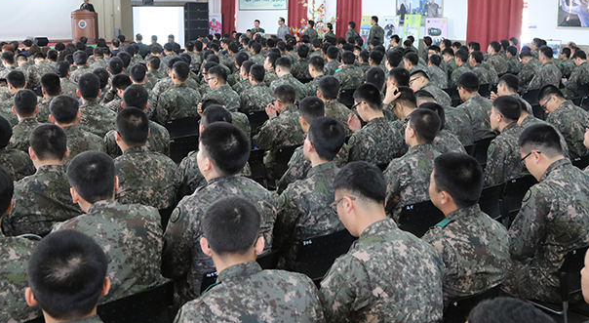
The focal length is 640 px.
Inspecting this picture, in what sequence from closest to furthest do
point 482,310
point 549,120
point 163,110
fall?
1. point 482,310
2. point 549,120
3. point 163,110

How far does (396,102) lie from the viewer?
561 cm

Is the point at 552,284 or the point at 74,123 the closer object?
the point at 552,284

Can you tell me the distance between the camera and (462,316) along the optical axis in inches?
108

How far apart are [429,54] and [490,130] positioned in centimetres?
453

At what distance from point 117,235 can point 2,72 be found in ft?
24.5

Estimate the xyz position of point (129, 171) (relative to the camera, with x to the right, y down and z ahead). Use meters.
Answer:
(-1.04, 0.06, 4.07)

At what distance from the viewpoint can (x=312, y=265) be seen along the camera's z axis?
11.3 feet

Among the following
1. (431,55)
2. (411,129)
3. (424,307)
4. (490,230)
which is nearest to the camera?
(424,307)

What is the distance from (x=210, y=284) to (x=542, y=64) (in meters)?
9.50

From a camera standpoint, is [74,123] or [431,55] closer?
[74,123]

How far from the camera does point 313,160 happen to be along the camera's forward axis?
3748 millimetres

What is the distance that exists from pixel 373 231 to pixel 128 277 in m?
1.11

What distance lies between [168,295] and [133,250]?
0.26 metres

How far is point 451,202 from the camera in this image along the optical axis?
294 centimetres

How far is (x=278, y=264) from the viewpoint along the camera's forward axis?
3.72 meters

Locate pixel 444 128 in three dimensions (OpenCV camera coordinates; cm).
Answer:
(130, -29, 556)

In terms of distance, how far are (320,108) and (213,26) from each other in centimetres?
1982

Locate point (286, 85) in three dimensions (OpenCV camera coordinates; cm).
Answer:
(-8, -71, 607)

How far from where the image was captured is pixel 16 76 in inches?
255

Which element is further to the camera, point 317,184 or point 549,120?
point 549,120

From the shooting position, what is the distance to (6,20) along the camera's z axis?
2280 centimetres

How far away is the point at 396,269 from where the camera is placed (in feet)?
7.83
